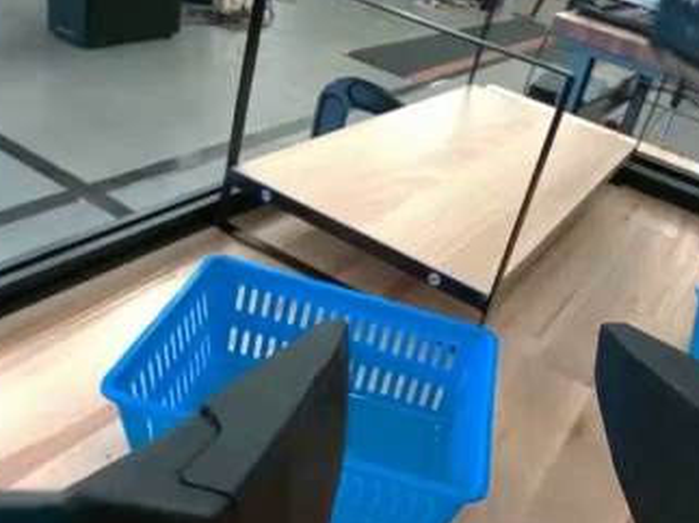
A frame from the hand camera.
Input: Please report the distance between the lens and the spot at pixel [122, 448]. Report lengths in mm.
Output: 327 millimetres.
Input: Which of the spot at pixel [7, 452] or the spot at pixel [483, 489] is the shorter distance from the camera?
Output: The spot at pixel [483, 489].
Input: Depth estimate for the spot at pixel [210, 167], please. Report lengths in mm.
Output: 2589 millimetres.
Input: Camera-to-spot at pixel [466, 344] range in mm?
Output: 354 millimetres.
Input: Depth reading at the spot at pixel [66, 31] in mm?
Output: 3451 millimetres.
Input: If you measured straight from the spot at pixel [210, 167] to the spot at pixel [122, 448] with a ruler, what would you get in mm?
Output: 2335 millimetres.
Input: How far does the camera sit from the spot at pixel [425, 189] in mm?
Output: 506 millimetres.
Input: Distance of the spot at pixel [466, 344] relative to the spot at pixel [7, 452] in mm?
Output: 211 millimetres.
